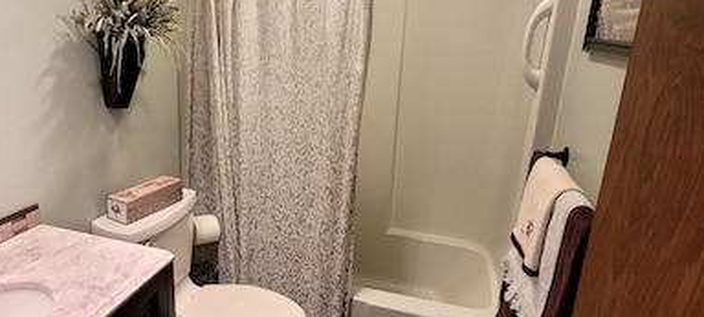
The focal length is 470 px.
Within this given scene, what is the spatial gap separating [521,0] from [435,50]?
1.41ft

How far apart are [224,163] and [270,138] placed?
0.75 feet

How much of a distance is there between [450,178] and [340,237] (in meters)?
0.97

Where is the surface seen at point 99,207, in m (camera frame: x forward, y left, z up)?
(1.56, 0.92, -0.18)

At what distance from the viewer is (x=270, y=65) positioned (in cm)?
184

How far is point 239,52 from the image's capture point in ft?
5.96

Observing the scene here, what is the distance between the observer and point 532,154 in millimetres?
1697

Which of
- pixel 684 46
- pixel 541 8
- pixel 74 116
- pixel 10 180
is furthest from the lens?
pixel 541 8

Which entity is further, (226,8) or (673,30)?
(226,8)

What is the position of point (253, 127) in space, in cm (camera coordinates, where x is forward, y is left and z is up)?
(190, 42, 13)

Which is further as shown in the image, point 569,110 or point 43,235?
point 569,110

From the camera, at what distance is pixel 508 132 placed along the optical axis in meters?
2.55

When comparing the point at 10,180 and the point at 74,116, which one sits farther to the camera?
the point at 74,116

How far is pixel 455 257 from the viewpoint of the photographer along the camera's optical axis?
272cm

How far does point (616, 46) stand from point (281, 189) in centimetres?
123

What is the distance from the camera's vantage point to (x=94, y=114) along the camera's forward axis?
149 cm

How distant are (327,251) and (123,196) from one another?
871mm

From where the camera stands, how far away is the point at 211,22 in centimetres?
178

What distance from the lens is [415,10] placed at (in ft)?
8.17

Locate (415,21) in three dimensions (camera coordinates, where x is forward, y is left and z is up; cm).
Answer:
(251, -30, 70)

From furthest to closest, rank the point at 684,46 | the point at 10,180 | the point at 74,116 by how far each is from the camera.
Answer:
1. the point at 74,116
2. the point at 10,180
3. the point at 684,46

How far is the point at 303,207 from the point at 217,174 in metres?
0.40

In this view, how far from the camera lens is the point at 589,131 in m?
1.35
